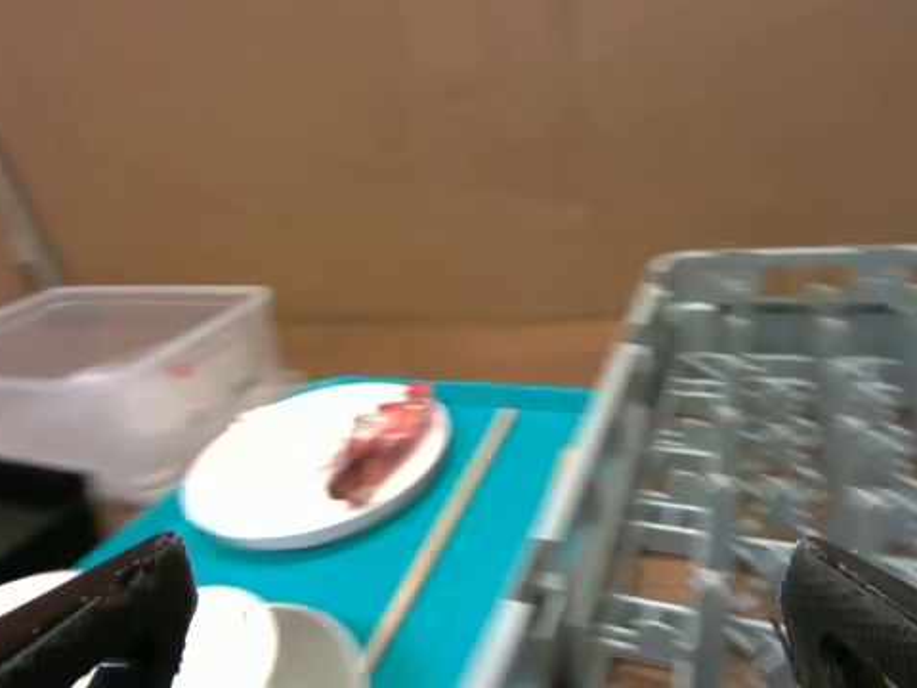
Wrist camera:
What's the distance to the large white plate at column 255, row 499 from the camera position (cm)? roughly 43.1 centimetres
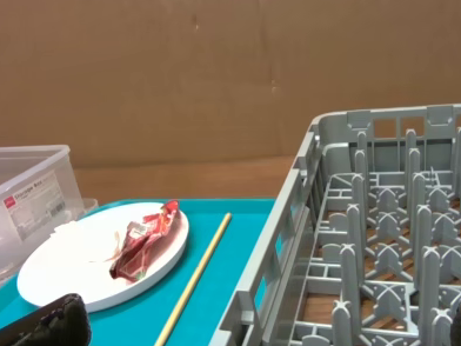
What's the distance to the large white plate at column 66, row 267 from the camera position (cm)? roughly 43.2 centimetres
